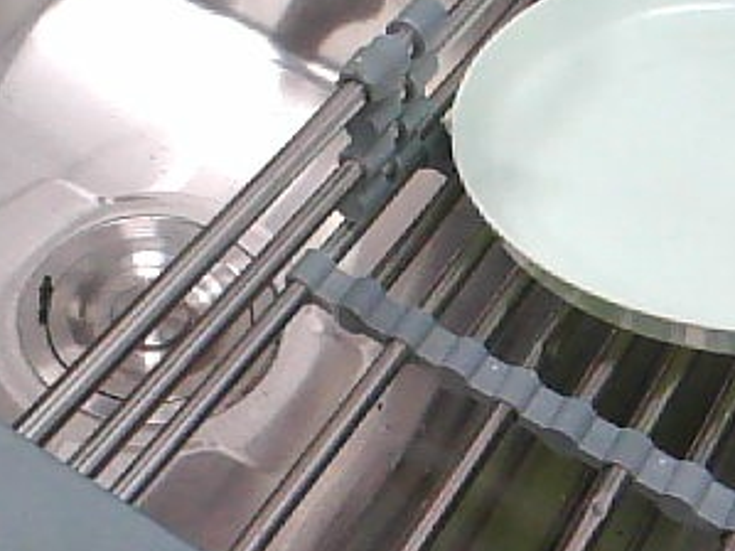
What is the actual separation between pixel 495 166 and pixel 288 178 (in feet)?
0.248

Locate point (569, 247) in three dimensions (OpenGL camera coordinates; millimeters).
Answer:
(57, 8, -346)

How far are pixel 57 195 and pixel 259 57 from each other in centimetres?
12.2

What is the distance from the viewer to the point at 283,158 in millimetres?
297

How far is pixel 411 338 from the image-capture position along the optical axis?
0.334m

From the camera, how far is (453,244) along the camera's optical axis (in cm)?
39.5

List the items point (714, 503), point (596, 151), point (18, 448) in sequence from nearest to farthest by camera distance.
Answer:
point (18, 448) → point (714, 503) → point (596, 151)

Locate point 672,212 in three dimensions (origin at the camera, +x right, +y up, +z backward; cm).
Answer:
(9.1, 1.8, -36.4)

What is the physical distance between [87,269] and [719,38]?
245mm

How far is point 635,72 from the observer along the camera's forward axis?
391 mm

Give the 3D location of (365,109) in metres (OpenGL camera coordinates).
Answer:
(0.000, 0.044, -0.328)

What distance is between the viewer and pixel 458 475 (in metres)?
0.319

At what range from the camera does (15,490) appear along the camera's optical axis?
0.198m

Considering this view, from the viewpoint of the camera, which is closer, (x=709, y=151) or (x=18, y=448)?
(x=18, y=448)

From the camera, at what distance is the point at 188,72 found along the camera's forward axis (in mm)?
553

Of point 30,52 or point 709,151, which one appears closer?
point 709,151

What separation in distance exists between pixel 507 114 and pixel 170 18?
0.258m

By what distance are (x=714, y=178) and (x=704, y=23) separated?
0.183ft

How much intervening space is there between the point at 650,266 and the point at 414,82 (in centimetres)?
8.5

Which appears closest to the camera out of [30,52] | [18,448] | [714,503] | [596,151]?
[18,448]

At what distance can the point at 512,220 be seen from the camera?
341 millimetres

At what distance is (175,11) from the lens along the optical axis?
575mm
